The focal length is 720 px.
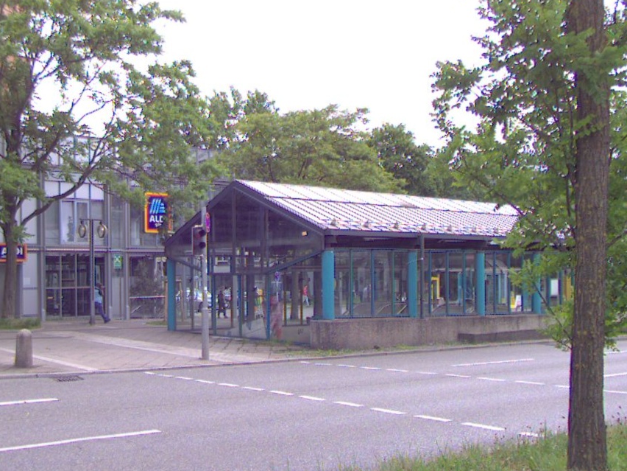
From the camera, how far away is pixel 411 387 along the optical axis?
1112cm

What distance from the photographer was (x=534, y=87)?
4421 mm

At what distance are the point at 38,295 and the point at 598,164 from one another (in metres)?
28.6

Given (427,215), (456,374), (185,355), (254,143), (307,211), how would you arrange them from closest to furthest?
(456,374)
(185,355)
(307,211)
(427,215)
(254,143)

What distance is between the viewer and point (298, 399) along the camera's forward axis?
9574 mm

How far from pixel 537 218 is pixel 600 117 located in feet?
2.33

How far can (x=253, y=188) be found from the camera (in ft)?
68.5

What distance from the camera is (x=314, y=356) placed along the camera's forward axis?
16538 mm

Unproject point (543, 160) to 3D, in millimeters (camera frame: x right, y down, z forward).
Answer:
(1356, -424, 4702)

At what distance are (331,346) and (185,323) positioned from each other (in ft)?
25.3

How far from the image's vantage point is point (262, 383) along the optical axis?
11.4m

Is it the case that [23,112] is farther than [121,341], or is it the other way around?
[23,112]

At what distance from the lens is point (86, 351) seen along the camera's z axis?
15.7 meters

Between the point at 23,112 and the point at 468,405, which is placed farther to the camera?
the point at 23,112

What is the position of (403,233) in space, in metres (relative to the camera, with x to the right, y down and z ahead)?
(2.52, -0.03, 21.71)

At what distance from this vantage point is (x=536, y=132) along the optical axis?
5507 mm

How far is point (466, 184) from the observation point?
5232 mm

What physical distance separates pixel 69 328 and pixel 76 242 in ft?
33.1

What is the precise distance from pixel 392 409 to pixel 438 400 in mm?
982

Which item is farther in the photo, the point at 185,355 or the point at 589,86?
the point at 185,355

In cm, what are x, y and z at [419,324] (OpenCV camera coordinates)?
(293, 246, 2129)

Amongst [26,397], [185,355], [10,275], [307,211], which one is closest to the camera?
[26,397]

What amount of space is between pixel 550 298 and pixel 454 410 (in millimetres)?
4352
